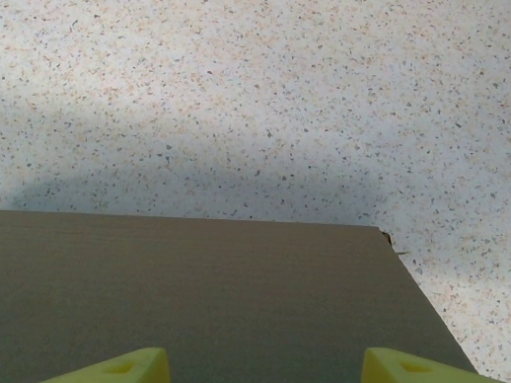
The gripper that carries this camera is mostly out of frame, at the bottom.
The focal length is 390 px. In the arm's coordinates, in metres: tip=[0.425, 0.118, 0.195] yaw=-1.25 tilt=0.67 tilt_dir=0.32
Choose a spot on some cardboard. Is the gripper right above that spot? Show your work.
Cardboard: pixel (264, 312)
Where the gripper would land: (264, 355)
Offset right in the image: about 0.001 m
Offset up in the image: about 0.011 m
Image right, in the arm's axes = (cos(yaw), sin(yaw)) = (cos(-1.25), sin(-1.25)) = (0.315, -0.949)
Image up, in the arm's axes = (-sin(yaw), cos(yaw)) = (0.949, 0.315)
Move = offset right * image right + offset up * image up = 0.001 * (0.315, -0.949) + 0.011 * (0.949, 0.315) = (0.011, 0.003) m
Target = tip + move = (0.425, 0.118) + (0.011, 0.003) = (0.436, 0.121) m
Distance to move = sqrt(0.011^2 + 0.003^2) = 0.011 m
Lined up (within 0.02 m)? 0.011 < 0.02, so yes
